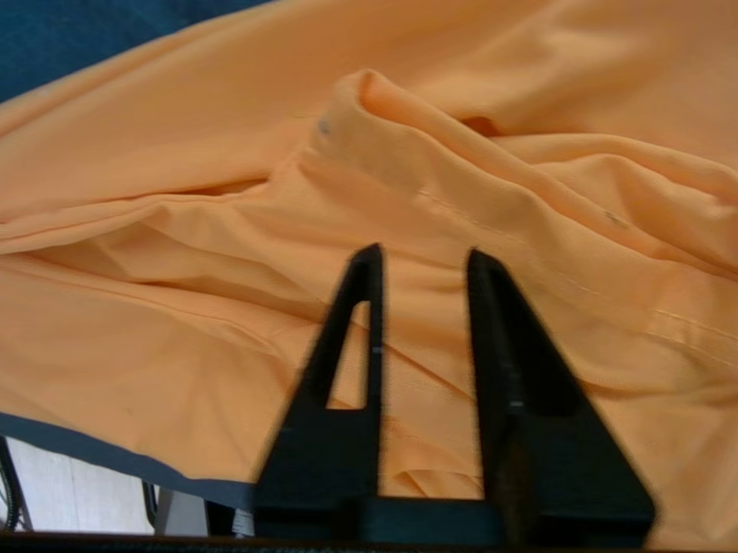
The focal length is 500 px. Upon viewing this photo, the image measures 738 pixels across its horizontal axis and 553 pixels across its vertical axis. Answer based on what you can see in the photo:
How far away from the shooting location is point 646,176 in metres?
0.128

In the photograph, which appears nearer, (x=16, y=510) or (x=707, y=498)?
(x=707, y=498)

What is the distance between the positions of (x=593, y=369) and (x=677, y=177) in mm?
57

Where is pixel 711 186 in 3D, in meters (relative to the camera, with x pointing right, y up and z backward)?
(0.088, 0.023, -0.124)

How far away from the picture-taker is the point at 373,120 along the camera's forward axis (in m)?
0.135

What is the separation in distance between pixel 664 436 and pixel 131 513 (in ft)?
3.946

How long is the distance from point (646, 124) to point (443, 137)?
0.055 metres

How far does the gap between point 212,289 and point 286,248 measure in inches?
2.26

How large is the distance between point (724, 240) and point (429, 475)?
0.119 meters

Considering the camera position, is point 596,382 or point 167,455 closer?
point 596,382

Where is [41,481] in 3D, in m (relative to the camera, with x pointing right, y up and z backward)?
(-0.729, -0.458, -1.117)

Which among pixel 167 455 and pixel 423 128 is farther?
pixel 167 455

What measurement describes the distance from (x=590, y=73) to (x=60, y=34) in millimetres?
190

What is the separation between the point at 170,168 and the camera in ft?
0.603

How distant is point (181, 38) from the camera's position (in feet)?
0.568

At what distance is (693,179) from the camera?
0.411ft

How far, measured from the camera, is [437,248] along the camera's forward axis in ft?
0.484

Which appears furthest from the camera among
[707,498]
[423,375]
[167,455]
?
[167,455]

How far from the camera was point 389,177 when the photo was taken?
0.143 meters

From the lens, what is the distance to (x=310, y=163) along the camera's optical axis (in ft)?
0.507

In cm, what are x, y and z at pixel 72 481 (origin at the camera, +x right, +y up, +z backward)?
(-64.5, -44.8, -109.2)

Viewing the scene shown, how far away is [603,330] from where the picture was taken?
0.456 ft

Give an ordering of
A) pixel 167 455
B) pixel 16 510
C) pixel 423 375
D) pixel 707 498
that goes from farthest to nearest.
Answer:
1. pixel 16 510
2. pixel 167 455
3. pixel 423 375
4. pixel 707 498
